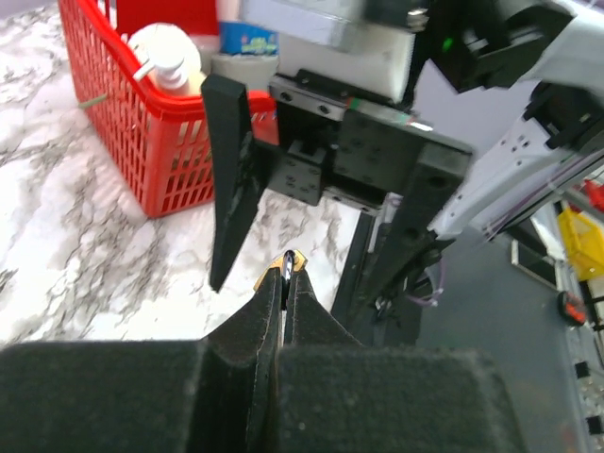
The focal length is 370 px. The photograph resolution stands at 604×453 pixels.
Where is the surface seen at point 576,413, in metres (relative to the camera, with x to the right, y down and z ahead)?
(0.507, 0.341, 0.682)

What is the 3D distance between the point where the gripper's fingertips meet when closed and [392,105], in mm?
91

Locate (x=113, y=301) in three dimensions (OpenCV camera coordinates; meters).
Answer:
(-0.231, 0.085, 0.445)

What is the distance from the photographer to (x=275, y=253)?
59.2 cm

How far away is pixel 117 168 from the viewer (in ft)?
1.81

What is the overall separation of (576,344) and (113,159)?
97.7 cm

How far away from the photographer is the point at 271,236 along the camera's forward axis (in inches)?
23.93

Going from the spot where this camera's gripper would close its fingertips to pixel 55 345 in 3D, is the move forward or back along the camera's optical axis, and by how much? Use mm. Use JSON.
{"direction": "back", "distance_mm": 114}

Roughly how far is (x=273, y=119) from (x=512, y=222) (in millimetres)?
658

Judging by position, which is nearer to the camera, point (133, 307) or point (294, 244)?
point (133, 307)

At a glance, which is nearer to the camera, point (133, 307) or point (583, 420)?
point (133, 307)

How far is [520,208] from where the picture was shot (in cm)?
82.0

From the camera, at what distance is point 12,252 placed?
1.399 ft

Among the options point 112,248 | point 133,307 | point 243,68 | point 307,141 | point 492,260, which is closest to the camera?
point 307,141

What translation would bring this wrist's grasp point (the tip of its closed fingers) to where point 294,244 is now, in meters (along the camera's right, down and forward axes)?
(-0.010, 0.004, 0.471)

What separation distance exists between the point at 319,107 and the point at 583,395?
0.85 m

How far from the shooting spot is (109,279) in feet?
1.50

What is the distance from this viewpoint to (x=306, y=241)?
24.99 inches

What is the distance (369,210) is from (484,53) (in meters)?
0.11

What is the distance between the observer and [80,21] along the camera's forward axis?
1.376 ft

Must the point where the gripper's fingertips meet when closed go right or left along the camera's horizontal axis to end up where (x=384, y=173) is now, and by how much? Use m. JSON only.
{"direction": "right", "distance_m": 0.047}

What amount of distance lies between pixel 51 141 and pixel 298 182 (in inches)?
18.71

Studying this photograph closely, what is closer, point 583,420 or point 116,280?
point 116,280

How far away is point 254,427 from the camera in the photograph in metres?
0.06

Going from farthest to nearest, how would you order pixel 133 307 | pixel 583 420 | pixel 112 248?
pixel 583 420, pixel 112 248, pixel 133 307

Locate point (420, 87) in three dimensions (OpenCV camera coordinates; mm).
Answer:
(235, -292, 746)

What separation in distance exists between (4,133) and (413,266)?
62.7cm
